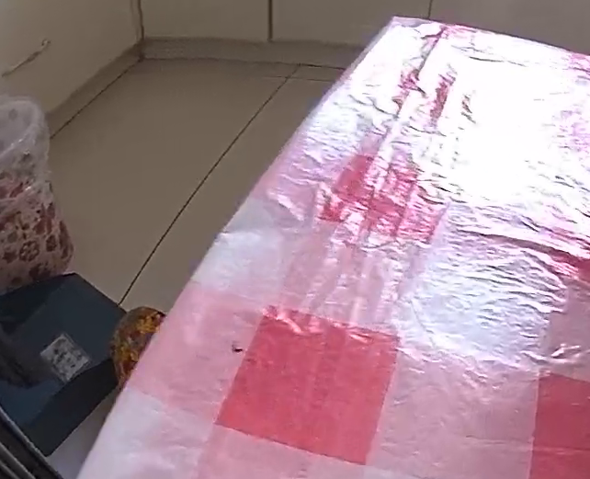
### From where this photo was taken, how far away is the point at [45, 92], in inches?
46 in

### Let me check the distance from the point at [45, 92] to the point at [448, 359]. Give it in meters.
1.22 m

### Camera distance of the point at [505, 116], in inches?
13 in

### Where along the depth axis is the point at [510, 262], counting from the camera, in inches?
10 in

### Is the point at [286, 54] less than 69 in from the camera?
Yes

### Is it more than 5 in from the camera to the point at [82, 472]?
Yes

